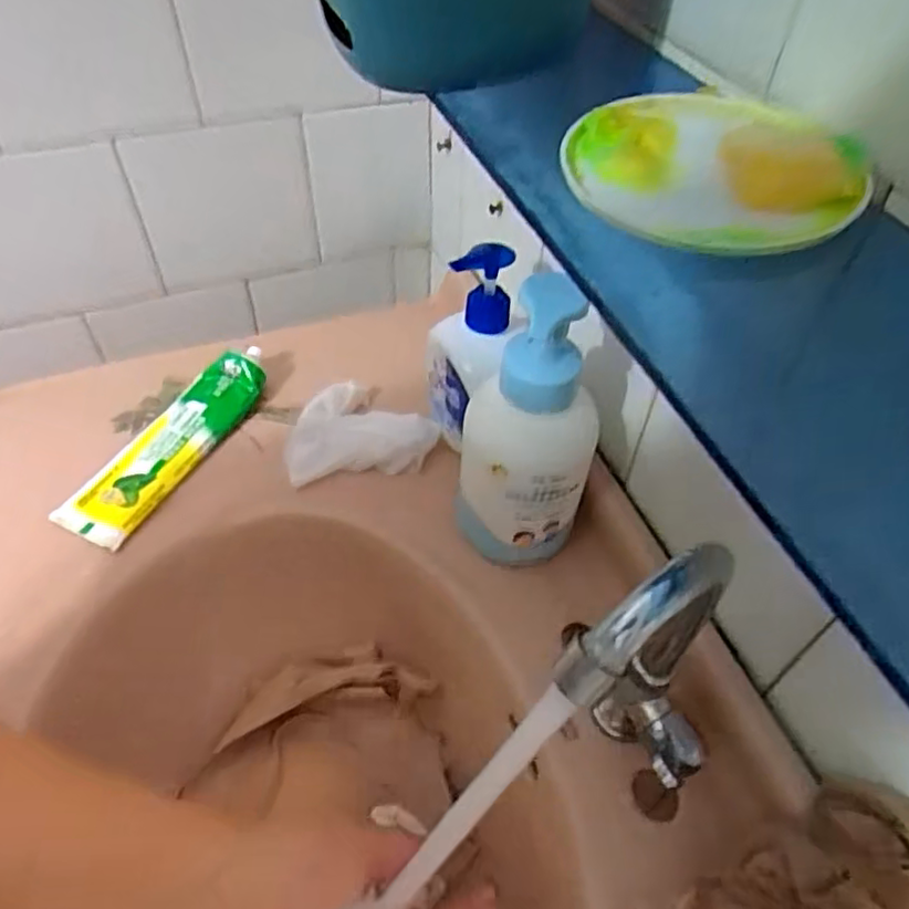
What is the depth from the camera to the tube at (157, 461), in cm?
53.9
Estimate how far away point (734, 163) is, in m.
0.238
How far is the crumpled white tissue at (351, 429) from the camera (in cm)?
54.2
